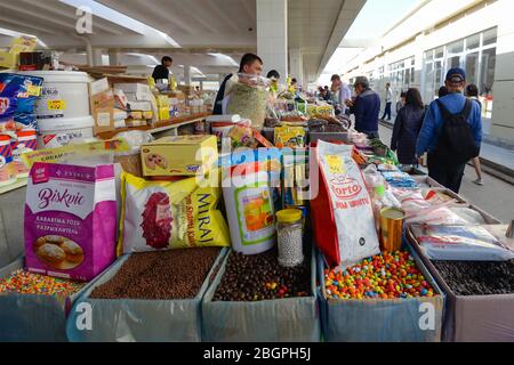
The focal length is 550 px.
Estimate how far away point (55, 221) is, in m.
1.72
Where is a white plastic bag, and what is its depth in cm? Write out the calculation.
Pixel: (348, 203)
Endpoints: (332, 144), (363, 258)
Span in pixels = sqrt((363 - 332)^2 + (258 - 144)^2) = 118 px
Actual span: about 36.5 cm
Depth = focal length * actual span / span in pixels = 550 * 36.5 / 118 = 170.1 cm
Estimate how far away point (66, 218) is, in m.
1.70
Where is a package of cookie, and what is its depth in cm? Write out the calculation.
Pixel: (70, 220)
Endpoints: (67, 277), (72, 164)
Span in pixels = sqrt((72 - 67)^2 + (277 - 164)^2) = 113 px
Actual span: about 35.3 cm
Depth = focal length * actual span / span in pixels = 550 * 35.3 / 113 = 171.8 cm
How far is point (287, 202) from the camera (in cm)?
187.0
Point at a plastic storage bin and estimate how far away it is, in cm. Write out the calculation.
Pixel: (139, 315)
Endpoints: (67, 322), (199, 309)
Span in pixels = sqrt((199 - 67)^2 + (322 - 309)^2) = 133 px
Actual span: about 36.2 cm
Depth = focal length * actual span / span in pixels = 550 * 36.2 / 133 = 149.7 cm
